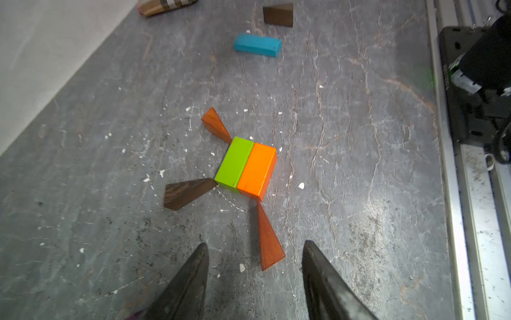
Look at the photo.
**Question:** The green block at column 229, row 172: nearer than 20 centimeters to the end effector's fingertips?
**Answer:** yes

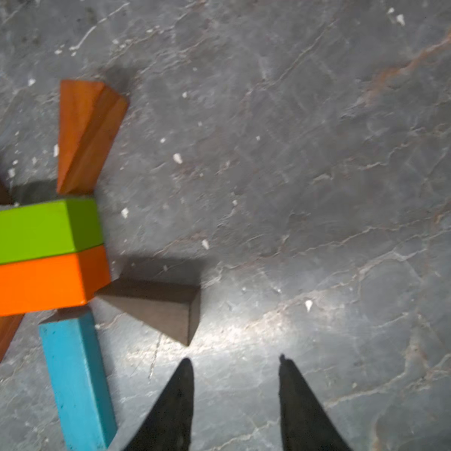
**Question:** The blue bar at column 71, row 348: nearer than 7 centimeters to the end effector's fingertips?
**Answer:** no

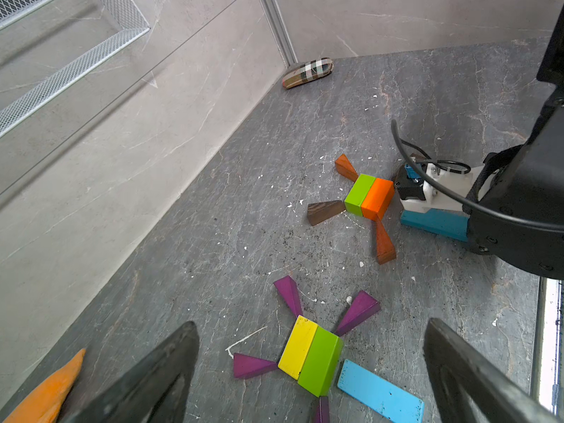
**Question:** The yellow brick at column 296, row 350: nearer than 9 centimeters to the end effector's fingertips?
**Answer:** no

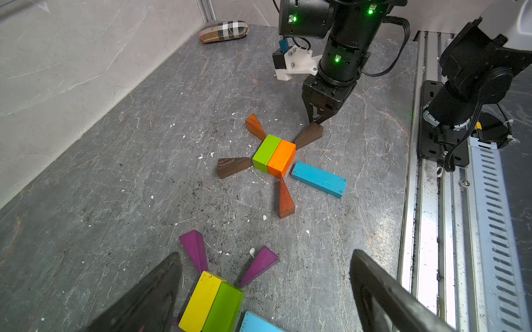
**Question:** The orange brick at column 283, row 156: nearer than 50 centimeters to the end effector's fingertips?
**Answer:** yes

